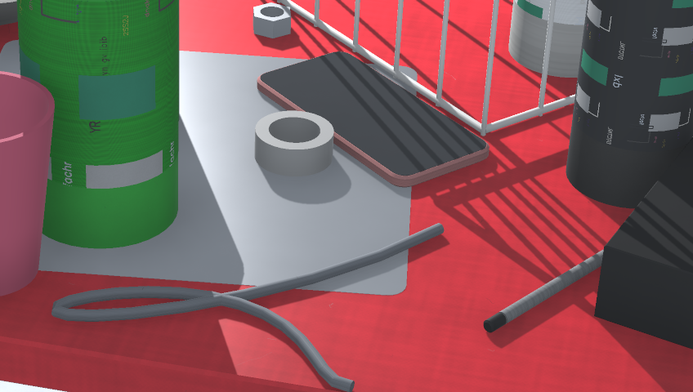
(1) What's the z-distance of the nut at (271,20) from the camera? Round it.
Solution: 128 centimeters
(2) Relative to the surface at (394,271), how far back does the surface at (357,59) sit? Round it.
Solution: 20 centimeters
(3) the surface at (11,220) or the phone at (375,118) nearer to camera
Solution: the surface at (11,220)
